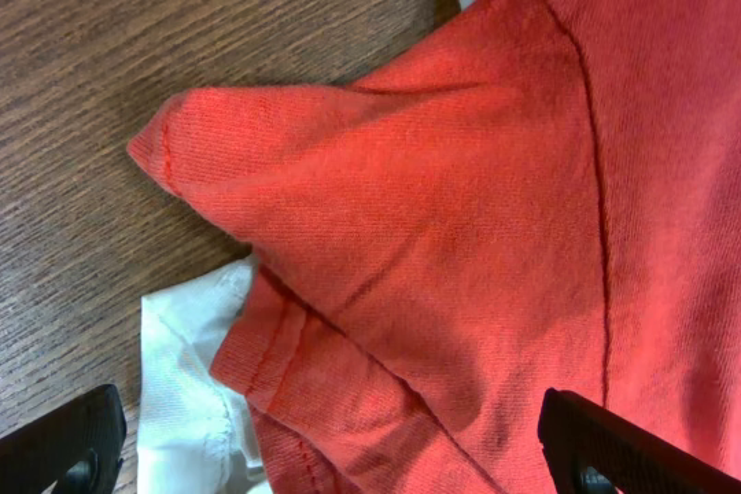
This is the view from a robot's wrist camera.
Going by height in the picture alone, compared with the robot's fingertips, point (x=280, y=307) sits higher.
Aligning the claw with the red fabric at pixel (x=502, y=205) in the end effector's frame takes 3.9 cm right and 3.5 cm up.
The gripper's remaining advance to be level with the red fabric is 3.1 cm.
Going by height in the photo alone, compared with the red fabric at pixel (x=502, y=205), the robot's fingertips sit lower.
